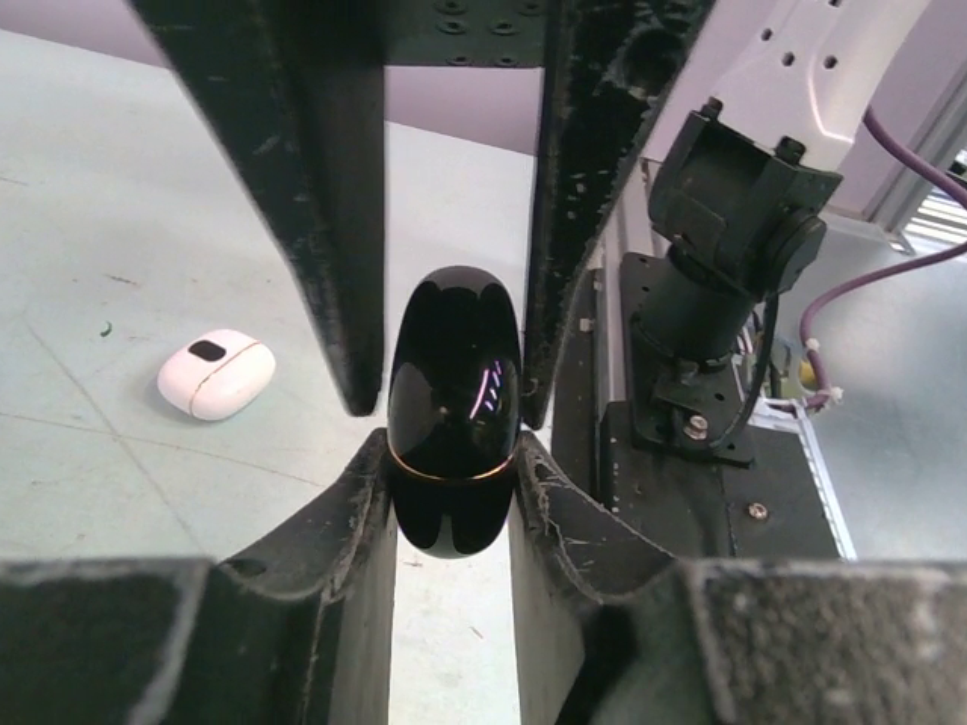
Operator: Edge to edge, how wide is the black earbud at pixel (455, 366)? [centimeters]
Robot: approximately 2.3 cm
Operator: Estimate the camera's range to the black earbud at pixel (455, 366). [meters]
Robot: approximately 0.115 m
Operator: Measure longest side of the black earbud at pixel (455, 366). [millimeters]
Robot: approximately 56 mm
